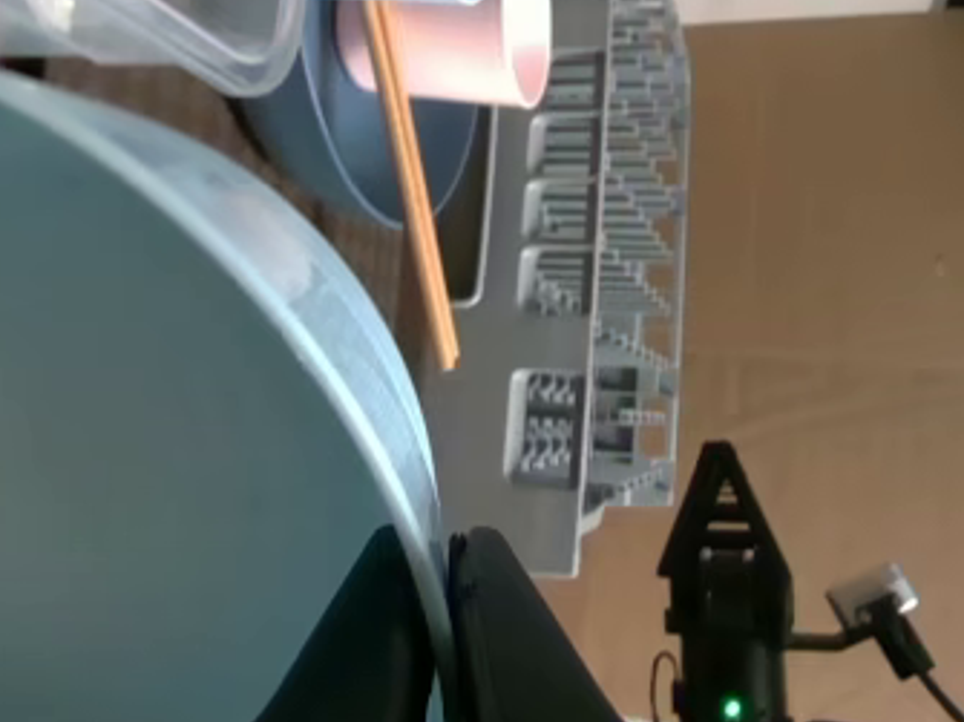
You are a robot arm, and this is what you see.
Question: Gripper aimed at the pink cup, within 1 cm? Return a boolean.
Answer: false

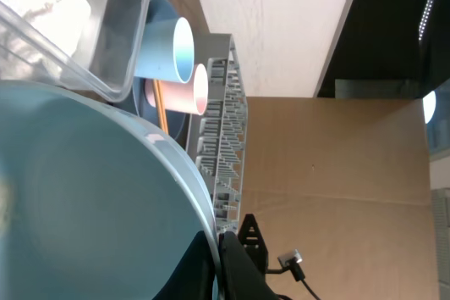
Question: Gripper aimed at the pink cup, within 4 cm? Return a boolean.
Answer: false

